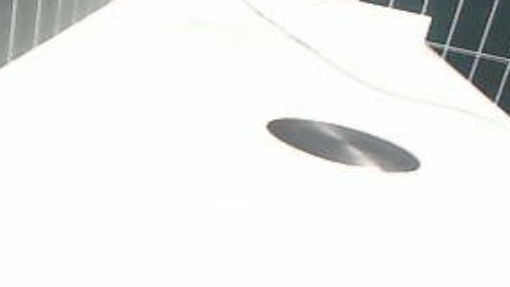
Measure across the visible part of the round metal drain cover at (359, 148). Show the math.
Real size ≈ 16.3 cm
Opposite edges: (267, 127), (418, 162)
Size in the image = sqrt((418 - 267)^2 + (162 - 127)^2) = 155 px
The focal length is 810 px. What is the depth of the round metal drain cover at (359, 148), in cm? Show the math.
Depth = focal length * real size / size in the image = 810 * 16.3 / 155 = 85.2 cm
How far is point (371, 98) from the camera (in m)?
1.122
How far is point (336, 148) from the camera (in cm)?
83.3
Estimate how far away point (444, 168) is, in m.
0.857
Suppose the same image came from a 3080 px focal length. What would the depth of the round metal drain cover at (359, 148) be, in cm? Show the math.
Depth = focal length * real size / size in the image = 3080 * 16.3 / 155 = 323.9 cm
